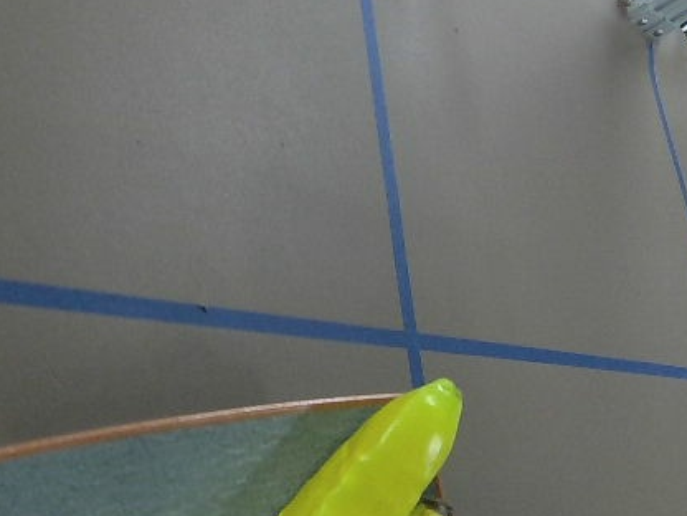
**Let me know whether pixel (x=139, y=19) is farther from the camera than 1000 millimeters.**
nope

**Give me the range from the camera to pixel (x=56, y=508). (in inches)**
About 9.1 inches from the camera.

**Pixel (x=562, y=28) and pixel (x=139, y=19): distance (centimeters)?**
roughly 43.4 centimeters

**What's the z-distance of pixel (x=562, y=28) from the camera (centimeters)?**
Approximately 69.7 centimeters.

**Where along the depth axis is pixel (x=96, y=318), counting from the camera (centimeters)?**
Around 32.3 centimeters.

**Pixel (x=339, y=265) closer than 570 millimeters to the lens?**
yep

